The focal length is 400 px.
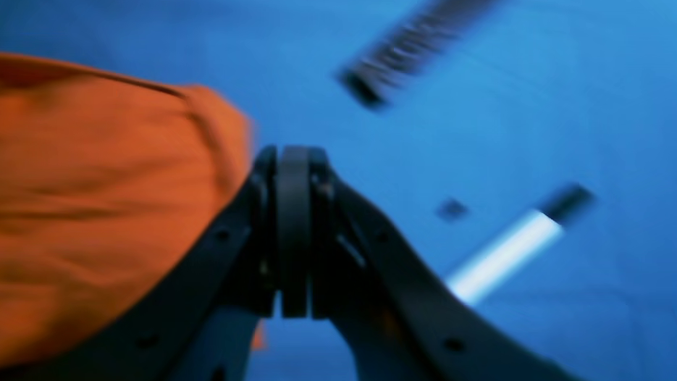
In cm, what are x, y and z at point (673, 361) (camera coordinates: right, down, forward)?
(23.3, 12.0, 29.6)

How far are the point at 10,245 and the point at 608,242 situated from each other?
0.389 metres

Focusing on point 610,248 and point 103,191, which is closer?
point 103,191

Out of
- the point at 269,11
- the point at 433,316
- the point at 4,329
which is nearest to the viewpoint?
the point at 433,316

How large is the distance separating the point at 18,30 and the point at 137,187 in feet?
0.440

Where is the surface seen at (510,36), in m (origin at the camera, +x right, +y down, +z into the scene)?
(0.139, -0.126, 0.340)

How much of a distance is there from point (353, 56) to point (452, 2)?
106mm

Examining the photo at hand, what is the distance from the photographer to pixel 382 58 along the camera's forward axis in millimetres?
302

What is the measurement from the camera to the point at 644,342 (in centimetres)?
29.4

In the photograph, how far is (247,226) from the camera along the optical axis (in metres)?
0.082

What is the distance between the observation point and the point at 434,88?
0.307 meters

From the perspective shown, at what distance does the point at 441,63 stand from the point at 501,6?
0.283ft

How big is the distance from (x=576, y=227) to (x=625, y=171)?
7.0 centimetres

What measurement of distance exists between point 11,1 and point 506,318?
0.385 metres

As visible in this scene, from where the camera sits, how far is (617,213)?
1.043ft

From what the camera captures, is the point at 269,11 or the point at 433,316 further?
the point at 269,11

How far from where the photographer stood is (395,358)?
6.7cm

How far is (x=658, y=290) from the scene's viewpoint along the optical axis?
1.013ft

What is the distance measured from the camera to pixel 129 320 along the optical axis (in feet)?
0.189

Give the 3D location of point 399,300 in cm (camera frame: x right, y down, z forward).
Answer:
(1.0, 1.8, 6.5)

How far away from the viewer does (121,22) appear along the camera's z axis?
25.6 cm

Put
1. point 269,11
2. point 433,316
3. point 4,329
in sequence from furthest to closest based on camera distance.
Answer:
1. point 269,11
2. point 4,329
3. point 433,316

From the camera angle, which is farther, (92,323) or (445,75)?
(445,75)
